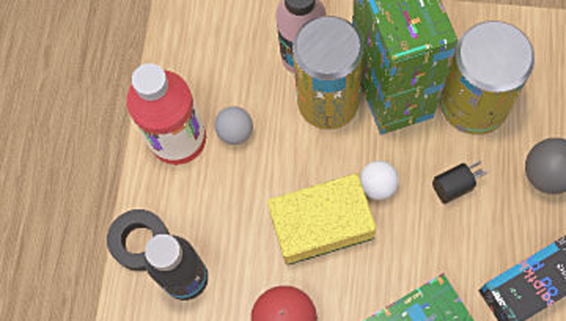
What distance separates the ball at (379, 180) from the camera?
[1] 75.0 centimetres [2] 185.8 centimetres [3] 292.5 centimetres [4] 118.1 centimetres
[1]
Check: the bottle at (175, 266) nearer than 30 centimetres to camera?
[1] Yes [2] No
[2]
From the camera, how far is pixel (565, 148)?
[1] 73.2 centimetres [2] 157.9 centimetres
[1]
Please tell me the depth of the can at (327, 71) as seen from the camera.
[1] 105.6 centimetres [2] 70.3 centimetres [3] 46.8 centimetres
[2]
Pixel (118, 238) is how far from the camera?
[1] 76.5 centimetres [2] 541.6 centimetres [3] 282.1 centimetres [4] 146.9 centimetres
[1]
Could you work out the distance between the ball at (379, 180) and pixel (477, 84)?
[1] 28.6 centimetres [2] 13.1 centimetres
[2]
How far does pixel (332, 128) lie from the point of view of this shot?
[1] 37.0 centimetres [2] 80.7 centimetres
[2]
